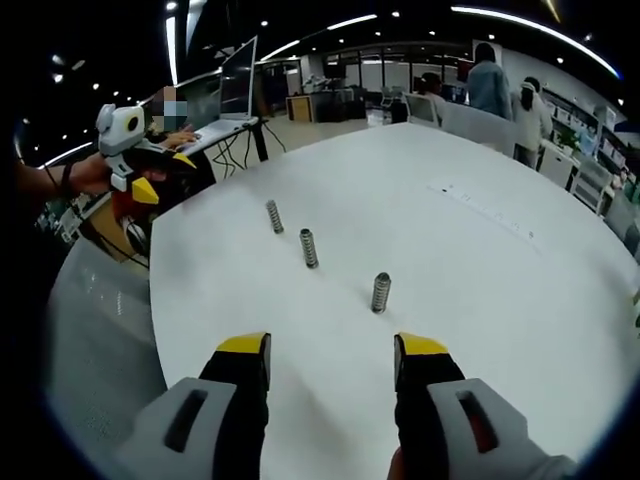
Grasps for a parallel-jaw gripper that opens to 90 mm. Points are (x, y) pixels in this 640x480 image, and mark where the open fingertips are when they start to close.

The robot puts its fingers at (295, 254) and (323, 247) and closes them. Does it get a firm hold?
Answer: Yes

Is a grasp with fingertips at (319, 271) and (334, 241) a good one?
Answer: No

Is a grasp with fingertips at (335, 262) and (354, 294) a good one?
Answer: No

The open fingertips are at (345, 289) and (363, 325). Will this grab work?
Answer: No

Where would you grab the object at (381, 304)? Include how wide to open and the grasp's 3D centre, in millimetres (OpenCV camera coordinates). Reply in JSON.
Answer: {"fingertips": [[353, 304], [404, 286]], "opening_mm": 58, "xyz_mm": [53, 52, 208]}

